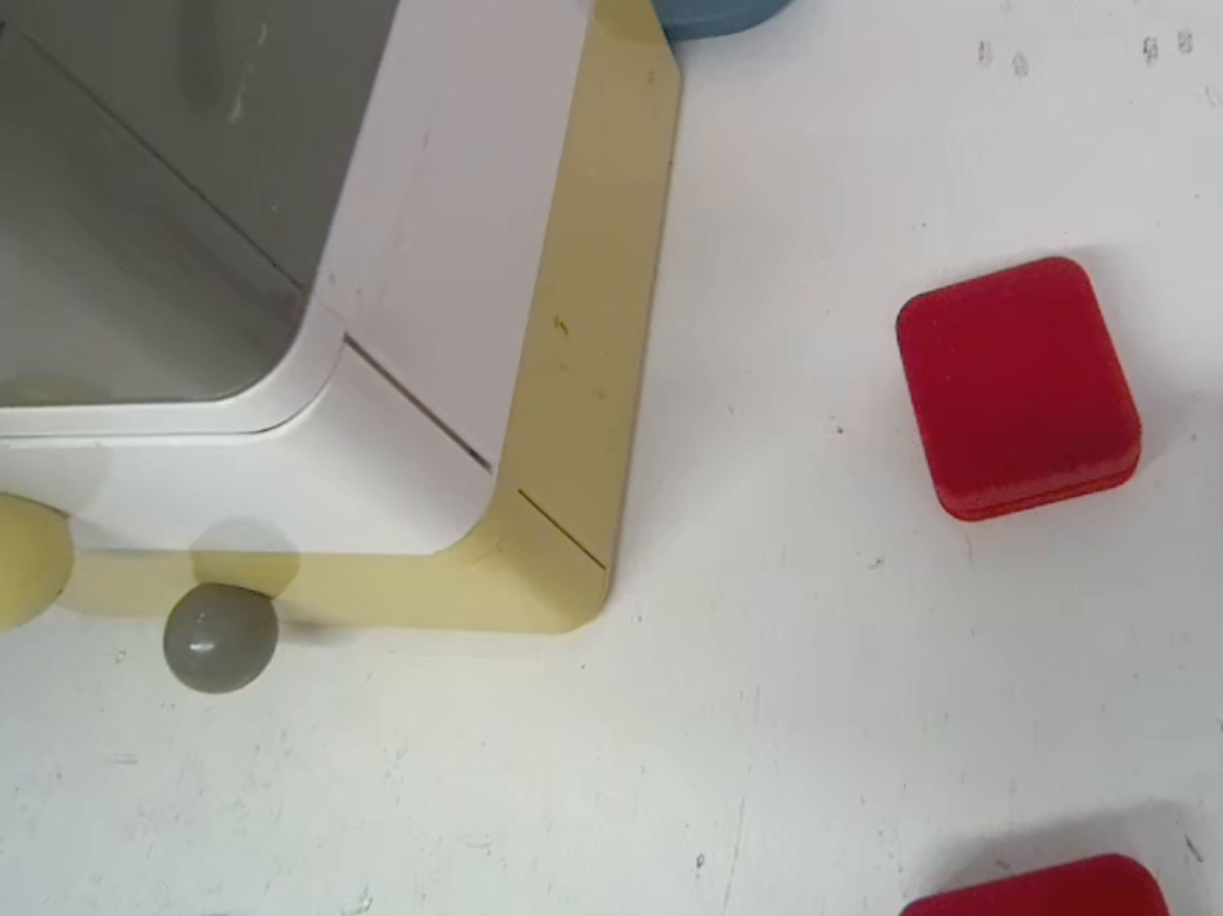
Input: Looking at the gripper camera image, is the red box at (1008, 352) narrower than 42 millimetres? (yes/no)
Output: no
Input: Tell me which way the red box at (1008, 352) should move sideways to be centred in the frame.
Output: left
